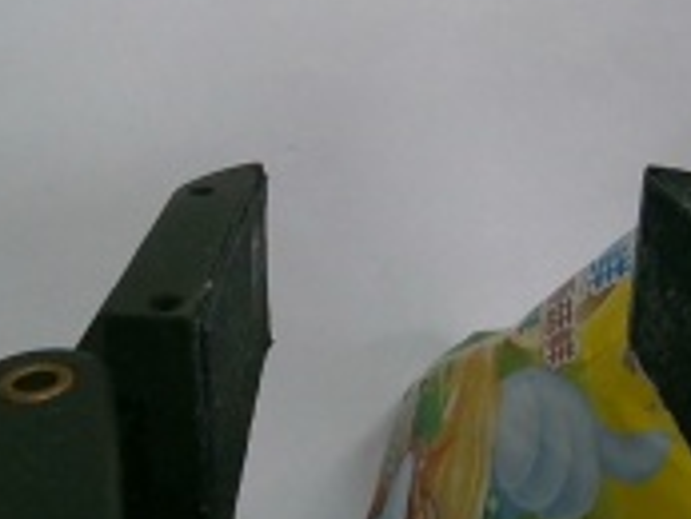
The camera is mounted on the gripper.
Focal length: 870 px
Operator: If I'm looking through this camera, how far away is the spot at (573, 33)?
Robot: It's about 35.3 cm away.
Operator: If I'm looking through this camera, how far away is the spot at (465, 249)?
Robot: It's about 27.2 cm away.
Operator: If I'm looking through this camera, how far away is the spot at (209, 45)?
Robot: It's about 26.6 cm away.
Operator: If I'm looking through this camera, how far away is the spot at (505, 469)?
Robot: It's about 16.0 cm away.
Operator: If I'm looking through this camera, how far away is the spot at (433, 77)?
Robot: It's about 30.4 cm away.
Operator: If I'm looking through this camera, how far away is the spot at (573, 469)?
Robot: It's about 14.6 cm away.
